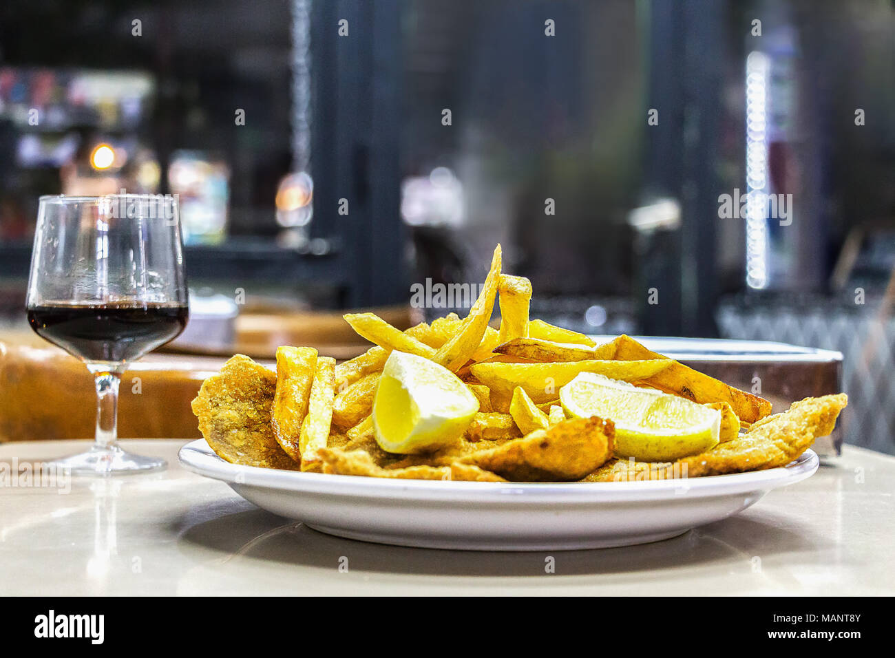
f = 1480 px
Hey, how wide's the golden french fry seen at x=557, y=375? Around 0.6 inches.
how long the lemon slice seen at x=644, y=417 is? Around 2.6 inches.
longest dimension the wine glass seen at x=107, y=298 Around 5.7 inches.
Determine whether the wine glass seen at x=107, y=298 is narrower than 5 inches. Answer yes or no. Yes.
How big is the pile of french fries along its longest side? Around 8.0 inches.
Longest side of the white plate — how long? Around 9.1 inches.
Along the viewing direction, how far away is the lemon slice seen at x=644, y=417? Around 22.9 inches.
